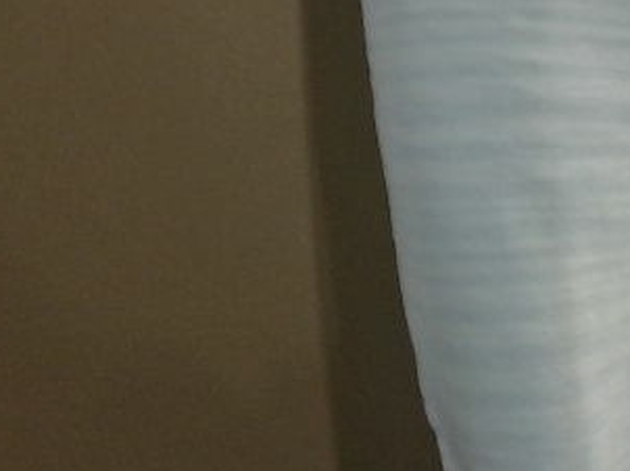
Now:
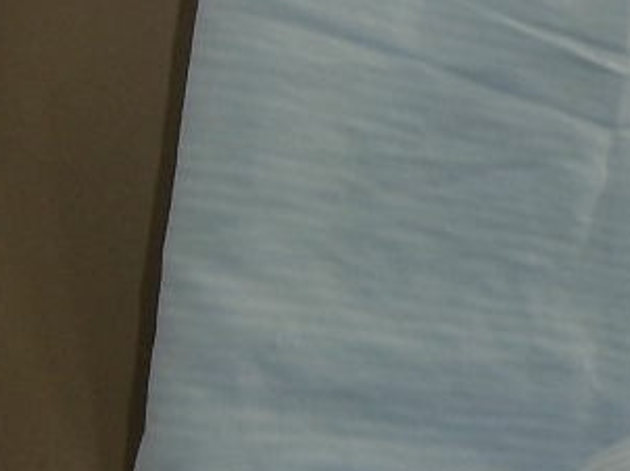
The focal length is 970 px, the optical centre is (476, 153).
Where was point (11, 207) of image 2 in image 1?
out of view
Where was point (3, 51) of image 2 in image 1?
out of view
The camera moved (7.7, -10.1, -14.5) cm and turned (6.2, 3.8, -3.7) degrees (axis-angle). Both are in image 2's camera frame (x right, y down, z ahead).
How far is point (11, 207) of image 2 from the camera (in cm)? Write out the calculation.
Same point in image 1: out of view, so can't triangulate
Estimated depth ≈ 29.5 cm
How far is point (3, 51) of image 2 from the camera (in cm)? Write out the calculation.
Same point in image 1: out of view, so can't triangulate
Estimated depth ≈ 29.9 cm
